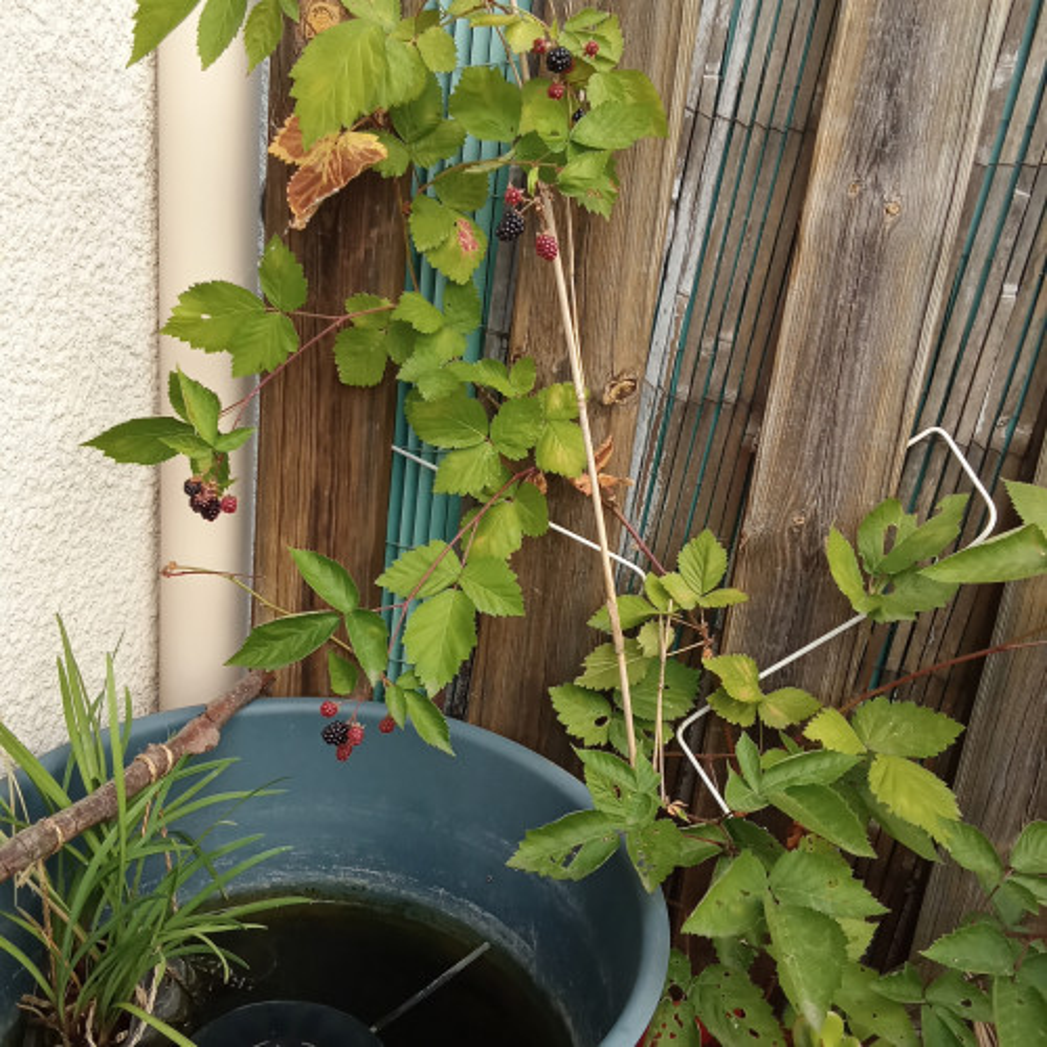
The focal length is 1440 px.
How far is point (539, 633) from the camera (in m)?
1.253
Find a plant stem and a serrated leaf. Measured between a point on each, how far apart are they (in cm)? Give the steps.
Plant stem: at (593, 480), depth: about 113.4 cm
Serrated leaf: at (352, 76), depth: about 96.6 cm
Offset in the image plane: about 31.5 cm
Depth offset = 113.4 - 96.6 = 16.8 cm
Straight-line distance = sqrt(offset in the image plane^2 + depth offset^2) = sqrt(31.5^2 + 16.8^2) = 35.7 cm
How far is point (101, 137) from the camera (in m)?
1.118
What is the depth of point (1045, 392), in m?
1.133
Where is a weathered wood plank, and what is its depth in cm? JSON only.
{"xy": [325, 407], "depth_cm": 121.4}
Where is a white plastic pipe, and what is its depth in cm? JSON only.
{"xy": [202, 256], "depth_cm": 118.0}
